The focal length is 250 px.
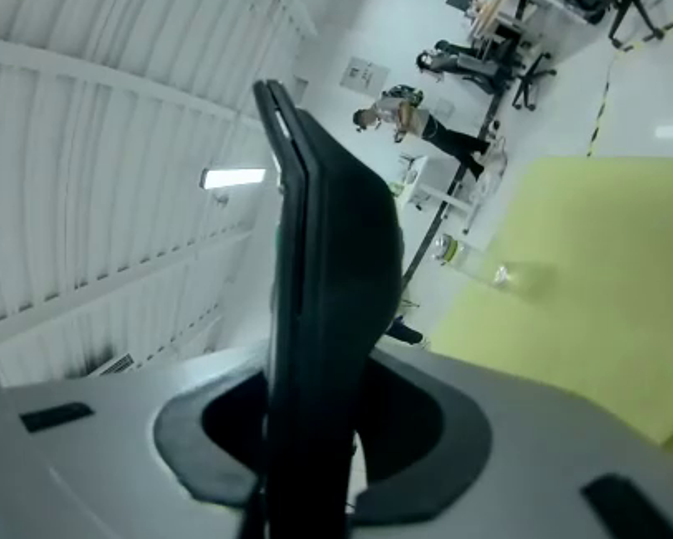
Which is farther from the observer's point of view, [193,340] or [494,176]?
[193,340]

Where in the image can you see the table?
(619,284)

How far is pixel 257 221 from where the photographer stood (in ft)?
12.49

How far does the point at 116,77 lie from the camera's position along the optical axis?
2.844 feet

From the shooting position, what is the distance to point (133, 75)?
950 millimetres

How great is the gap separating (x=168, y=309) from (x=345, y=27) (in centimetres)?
458.6

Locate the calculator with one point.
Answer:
(322, 302)

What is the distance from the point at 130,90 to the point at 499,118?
3.58m

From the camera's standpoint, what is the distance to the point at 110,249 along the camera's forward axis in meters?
1.68

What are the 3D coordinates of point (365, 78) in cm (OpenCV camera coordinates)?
(40.7, -243.2, 264.3)

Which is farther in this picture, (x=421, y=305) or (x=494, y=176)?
(x=421, y=305)

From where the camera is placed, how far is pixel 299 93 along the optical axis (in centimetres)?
298.8

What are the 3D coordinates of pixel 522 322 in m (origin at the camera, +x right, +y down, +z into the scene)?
(0.350, 0.113, 0.424)

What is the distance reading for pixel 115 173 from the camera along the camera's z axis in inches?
54.16

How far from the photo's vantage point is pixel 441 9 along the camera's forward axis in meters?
2.08

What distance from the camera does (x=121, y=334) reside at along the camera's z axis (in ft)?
7.52

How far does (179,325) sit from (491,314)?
13.721ft

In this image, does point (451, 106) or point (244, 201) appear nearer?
point (451, 106)

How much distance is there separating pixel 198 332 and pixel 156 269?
6.797ft
